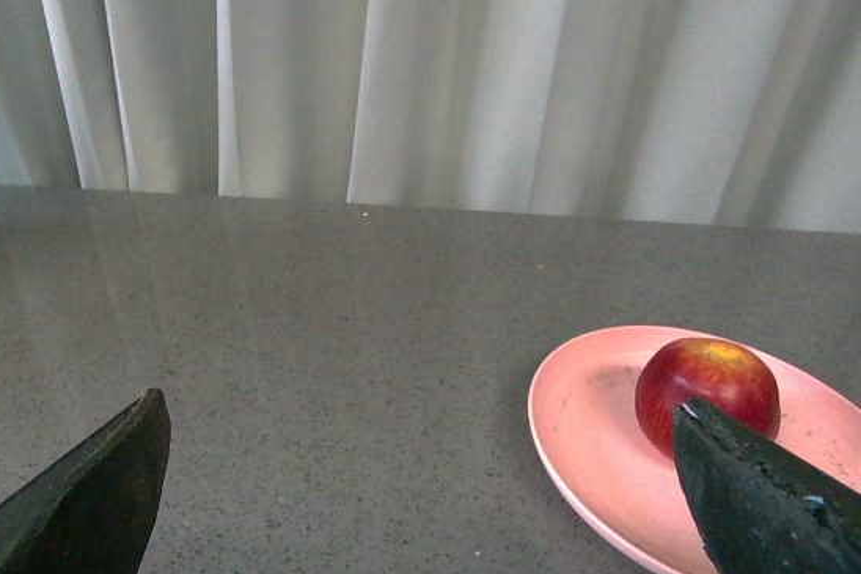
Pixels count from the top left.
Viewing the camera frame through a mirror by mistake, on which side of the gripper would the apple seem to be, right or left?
Left
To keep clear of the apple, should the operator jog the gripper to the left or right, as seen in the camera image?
Left
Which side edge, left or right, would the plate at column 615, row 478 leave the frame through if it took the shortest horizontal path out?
Right
